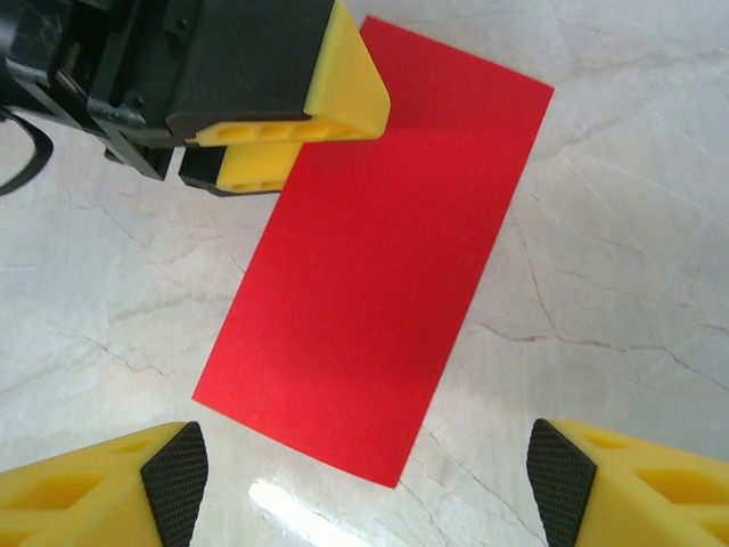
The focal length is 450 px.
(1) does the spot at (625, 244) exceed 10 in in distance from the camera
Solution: No.
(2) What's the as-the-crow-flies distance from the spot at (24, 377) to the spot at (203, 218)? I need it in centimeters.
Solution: 17.2
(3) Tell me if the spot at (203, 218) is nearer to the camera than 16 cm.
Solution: No.
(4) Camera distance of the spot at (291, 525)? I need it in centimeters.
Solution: 20.3
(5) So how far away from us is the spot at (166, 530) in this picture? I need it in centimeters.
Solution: 7.8
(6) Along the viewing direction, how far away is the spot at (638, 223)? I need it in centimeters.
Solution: 17.6
